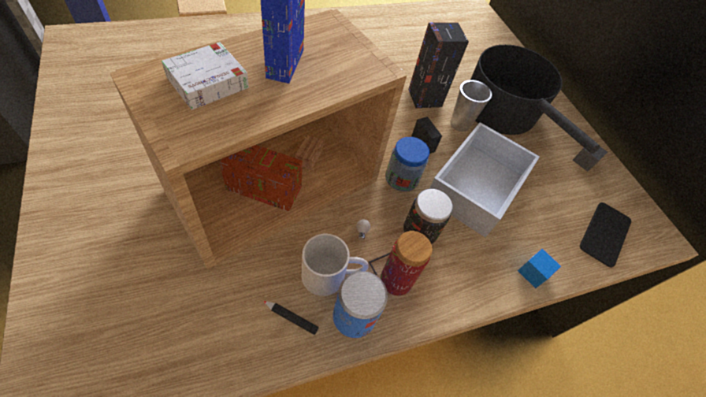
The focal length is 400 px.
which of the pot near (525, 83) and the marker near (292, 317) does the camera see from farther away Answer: pot
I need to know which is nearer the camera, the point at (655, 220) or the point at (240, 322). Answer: point at (240, 322)
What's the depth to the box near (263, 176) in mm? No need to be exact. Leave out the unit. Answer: 702
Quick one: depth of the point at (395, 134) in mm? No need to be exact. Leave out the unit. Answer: 938
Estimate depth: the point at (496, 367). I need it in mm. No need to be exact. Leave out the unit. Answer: 1321
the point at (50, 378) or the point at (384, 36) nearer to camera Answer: point at (50, 378)
